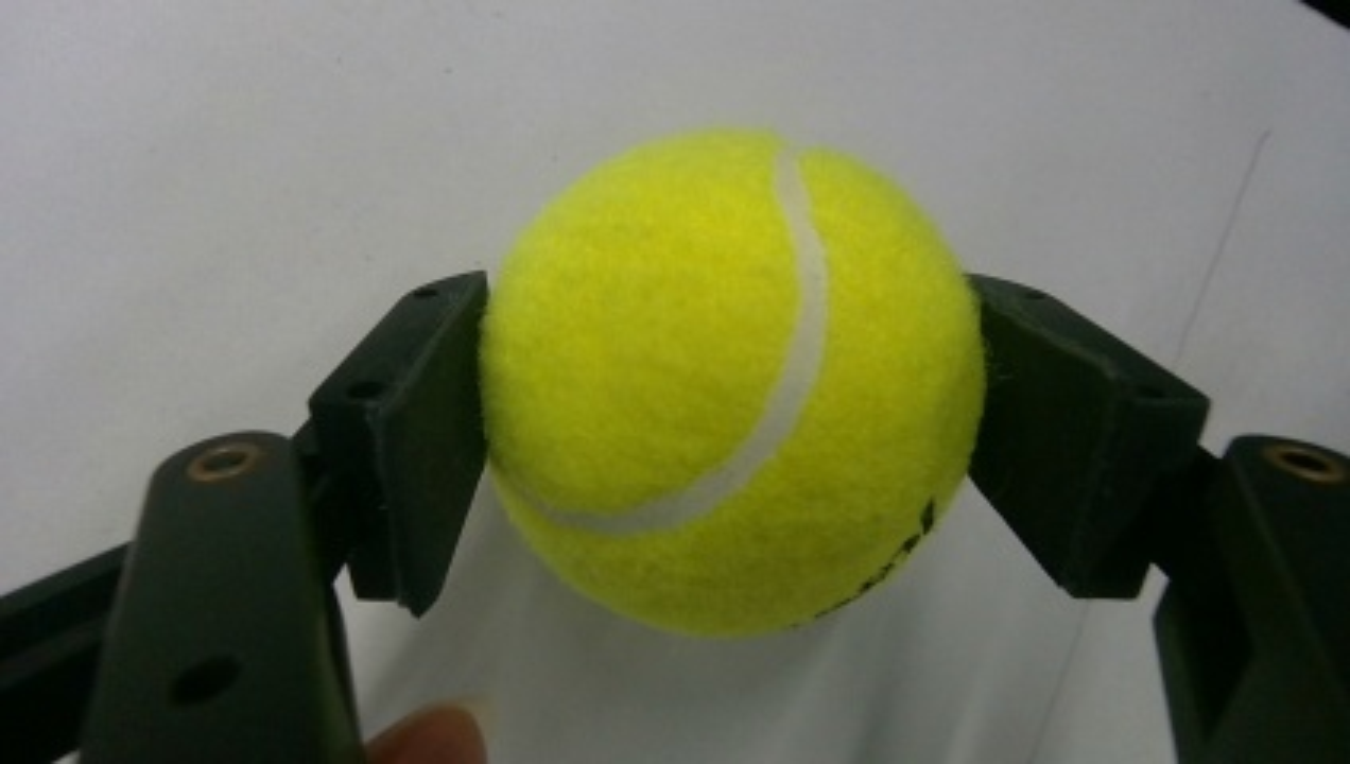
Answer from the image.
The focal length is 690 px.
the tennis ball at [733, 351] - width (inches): 2.6
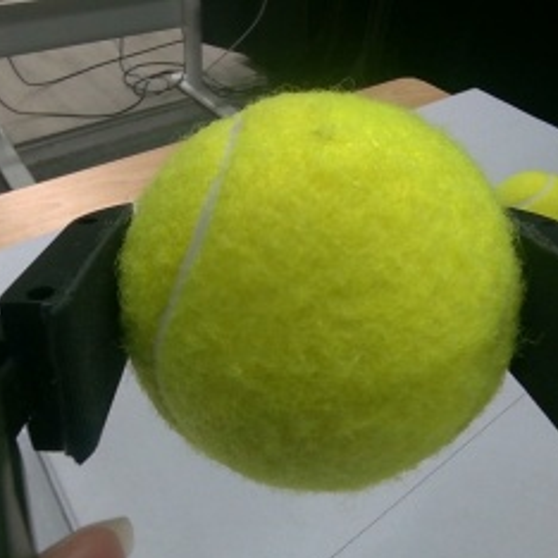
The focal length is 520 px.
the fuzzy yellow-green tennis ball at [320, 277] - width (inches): 2.8
